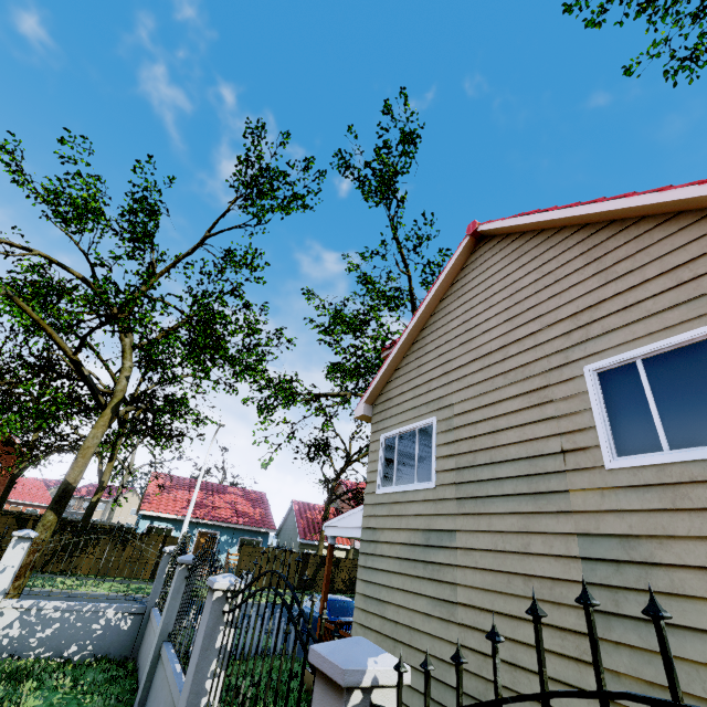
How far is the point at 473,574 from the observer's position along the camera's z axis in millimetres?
5340

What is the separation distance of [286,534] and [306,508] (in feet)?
9.79

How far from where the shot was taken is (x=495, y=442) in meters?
5.80

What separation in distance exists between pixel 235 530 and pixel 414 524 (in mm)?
27144

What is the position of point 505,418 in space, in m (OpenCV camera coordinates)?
(2.49, 1.06, 5.80)

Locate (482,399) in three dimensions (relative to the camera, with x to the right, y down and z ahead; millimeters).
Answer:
(2321, 827, 6375)

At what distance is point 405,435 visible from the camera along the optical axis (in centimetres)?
805

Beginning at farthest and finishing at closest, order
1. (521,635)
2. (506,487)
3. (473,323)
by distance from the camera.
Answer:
1. (473,323)
2. (506,487)
3. (521,635)

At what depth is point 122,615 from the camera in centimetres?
878

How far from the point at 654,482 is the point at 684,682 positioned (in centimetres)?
171

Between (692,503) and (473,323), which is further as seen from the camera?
(473,323)

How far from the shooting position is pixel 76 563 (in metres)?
20.2

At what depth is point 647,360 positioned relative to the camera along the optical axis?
4344mm

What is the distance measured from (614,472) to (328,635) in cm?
754

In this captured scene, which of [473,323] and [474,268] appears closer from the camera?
[473,323]

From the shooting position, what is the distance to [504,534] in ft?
16.9

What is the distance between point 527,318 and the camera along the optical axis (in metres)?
6.09

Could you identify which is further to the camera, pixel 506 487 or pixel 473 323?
pixel 473 323

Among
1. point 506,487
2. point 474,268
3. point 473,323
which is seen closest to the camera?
point 506,487

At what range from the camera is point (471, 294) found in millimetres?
7648

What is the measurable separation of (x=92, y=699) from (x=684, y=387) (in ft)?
34.1

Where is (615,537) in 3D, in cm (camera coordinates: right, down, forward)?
(295, 207, 398)

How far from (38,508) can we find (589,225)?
3014 inches
